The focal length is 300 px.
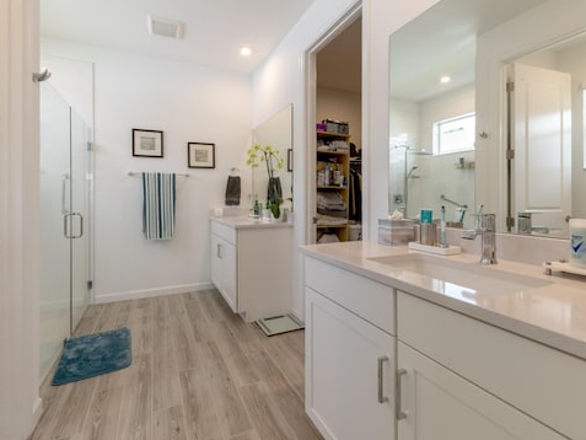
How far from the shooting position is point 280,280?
2669mm

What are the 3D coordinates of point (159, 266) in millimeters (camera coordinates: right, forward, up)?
(-1500, 3170, -511)

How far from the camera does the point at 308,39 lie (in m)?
2.33

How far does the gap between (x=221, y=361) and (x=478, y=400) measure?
164 cm

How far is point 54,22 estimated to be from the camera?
7.91ft

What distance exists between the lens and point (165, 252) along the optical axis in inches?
126

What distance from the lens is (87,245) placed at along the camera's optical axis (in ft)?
8.91

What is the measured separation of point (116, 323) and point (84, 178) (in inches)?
52.4

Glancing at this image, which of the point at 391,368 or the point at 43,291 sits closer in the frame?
the point at 391,368

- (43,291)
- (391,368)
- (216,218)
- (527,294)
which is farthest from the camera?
(216,218)

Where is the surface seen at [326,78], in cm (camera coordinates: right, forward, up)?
(34, 331, 157)

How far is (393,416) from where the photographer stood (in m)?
0.91

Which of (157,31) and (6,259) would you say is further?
(157,31)

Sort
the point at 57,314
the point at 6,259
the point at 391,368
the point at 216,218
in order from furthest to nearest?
the point at 216,218 → the point at 57,314 → the point at 6,259 → the point at 391,368

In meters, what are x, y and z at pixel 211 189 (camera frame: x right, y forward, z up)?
(-0.97, 3.41, 0.35)

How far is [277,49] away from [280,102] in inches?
22.2

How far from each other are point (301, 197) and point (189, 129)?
1.68 m

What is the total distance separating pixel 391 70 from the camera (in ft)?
5.22

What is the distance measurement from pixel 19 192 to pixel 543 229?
6.71 feet

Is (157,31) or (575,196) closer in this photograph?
(575,196)

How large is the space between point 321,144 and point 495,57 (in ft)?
5.95

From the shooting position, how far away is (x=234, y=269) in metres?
2.53

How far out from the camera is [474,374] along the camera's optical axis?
69cm
